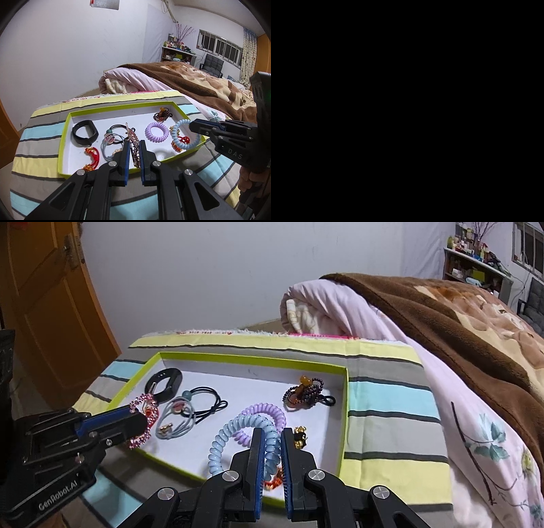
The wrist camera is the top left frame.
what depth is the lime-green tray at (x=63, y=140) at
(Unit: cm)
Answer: around 15.9 cm
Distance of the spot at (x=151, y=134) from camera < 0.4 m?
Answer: yes
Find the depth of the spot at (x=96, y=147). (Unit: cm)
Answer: around 18.8 cm
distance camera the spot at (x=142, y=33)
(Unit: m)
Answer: around 1.310 m
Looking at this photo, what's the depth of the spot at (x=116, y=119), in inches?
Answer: around 10.0 in
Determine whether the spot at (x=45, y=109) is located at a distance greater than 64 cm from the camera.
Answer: no
